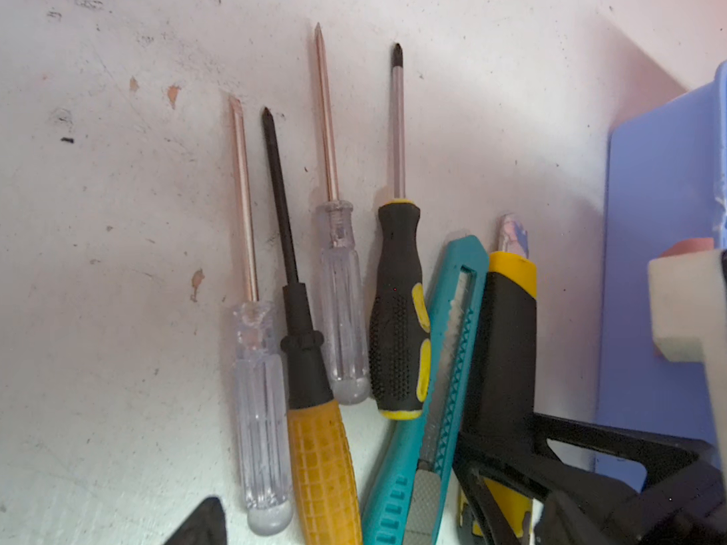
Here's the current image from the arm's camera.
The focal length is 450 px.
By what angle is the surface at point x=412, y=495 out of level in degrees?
10°
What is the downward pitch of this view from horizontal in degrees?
60°
